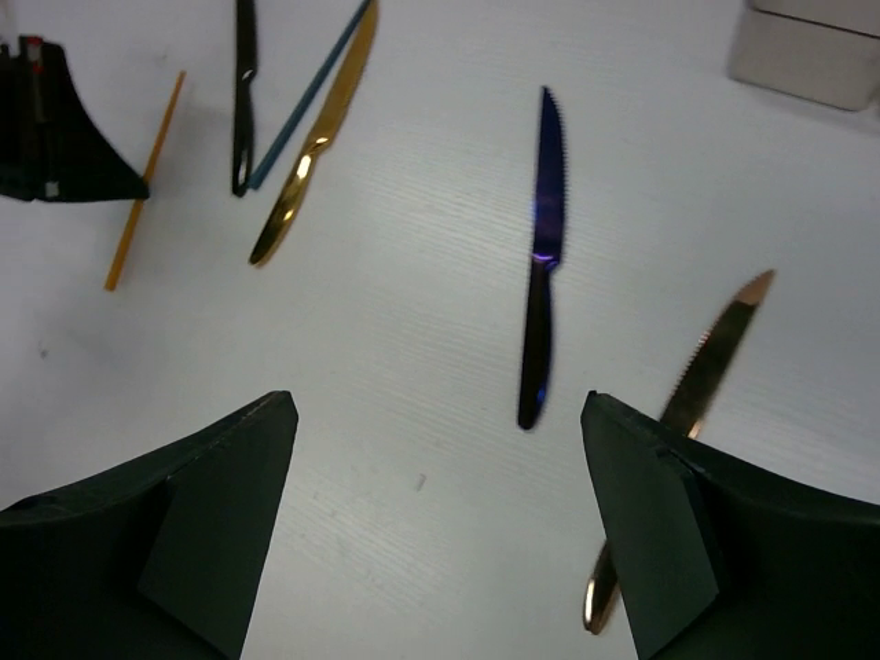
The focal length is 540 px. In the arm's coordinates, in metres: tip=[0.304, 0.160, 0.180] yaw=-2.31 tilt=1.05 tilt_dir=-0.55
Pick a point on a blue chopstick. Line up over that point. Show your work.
Blue chopstick: pixel (261, 171)
Where the gripper would land: (534, 410)
Error right in the picture ≈ -0.196 m
Error up in the picture ≈ 0.178 m
Picture right, in the arm's axes = (cos(yaw), sin(yaw)) = (cos(-2.31), sin(-2.31)) = (-0.674, -0.739)
Picture up, in the arm's axes = (-sin(yaw), cos(yaw)) = (0.739, -0.674)
Move = error right · picture right + error up · picture up = -0.196 · (-0.674, -0.739) + 0.178 · (0.739, -0.674) = (0.264, 0.025) m
Goal = tip + move = (0.304, 0.160) + (0.264, 0.025) = (0.568, 0.185) m
Distance to move = √(0.264² + 0.025²) = 0.265 m
Lined up to begin with (within 0.02 m)? 0.265 ≥ 0.02, so no
